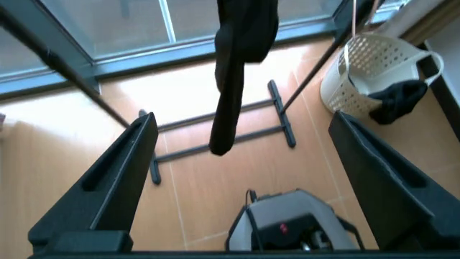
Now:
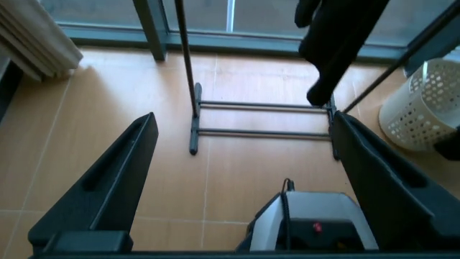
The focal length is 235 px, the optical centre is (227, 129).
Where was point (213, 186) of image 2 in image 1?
[185, 208]
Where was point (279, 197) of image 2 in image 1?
[245, 212]
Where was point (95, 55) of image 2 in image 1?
[19, 106]
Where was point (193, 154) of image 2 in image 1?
[158, 184]
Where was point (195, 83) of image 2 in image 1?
[139, 111]
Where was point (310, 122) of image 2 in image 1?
[260, 118]
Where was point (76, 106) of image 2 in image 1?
[19, 171]
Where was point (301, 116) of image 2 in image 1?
[250, 114]
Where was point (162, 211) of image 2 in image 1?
[143, 247]
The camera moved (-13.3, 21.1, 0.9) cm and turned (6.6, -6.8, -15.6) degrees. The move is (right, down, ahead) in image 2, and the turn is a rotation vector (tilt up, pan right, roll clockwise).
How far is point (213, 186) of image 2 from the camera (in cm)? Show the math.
Match in image 1: (185, 208)
Lens distortion: small
With the camera's turn undone = (185, 208) rotated by (-6.6, 6.8, 15.6) degrees = (188, 226)
Parallax in y = 226 - 186 = 40 px
Pixels from centre = 226 - 129 = 97 px
Depth = (focal length × move down - pixels from centre × move ahead) / parallax = (235 × 21.1 - 97 × 0.9) / 40 = (4958.5 - 87.3) / 40 = 4871.2 / 40 = 121.8 cm
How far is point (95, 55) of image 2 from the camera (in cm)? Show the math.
Match in image 1: (19, 106)
Lens distortion: small
With the camera's turn undone = (19, 106) rotated by (-6.6, 6.8, 15.6) degrees = (75, 88)
Parallax in y = 88 - 55 = 33 px
Pixels from centre = 88 - 129 = -41 px
Depth = (focal length × move down - pixels from centre × move ahead) / parallax = (235 × 21.1 - (-41) × 0.9) / 33 = (4958.5 - (-36.9)) / 33 = 4995.4 / 33 = 151.4 cm
